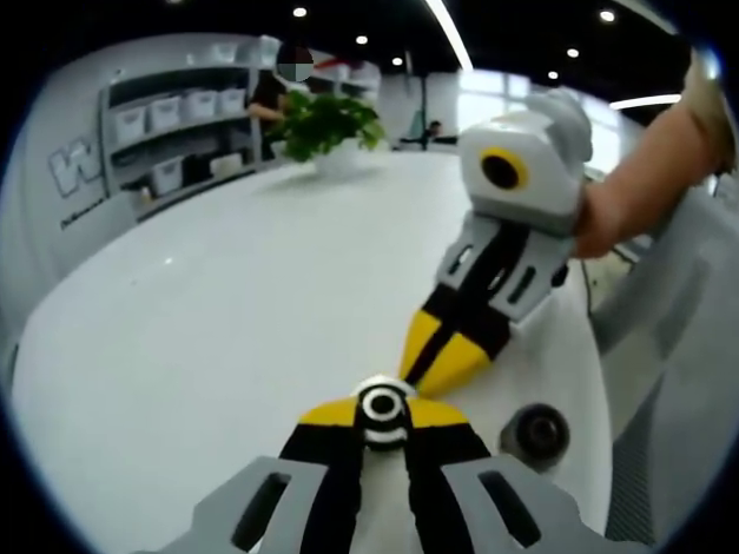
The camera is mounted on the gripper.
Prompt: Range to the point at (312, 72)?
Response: About 224.2 cm.

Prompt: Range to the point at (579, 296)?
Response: About 21.2 cm.

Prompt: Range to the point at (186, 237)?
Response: About 41.1 cm.

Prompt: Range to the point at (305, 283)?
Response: About 25.3 cm.

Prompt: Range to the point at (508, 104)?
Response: About 338.4 cm.

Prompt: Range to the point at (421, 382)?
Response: About 14.1 cm.

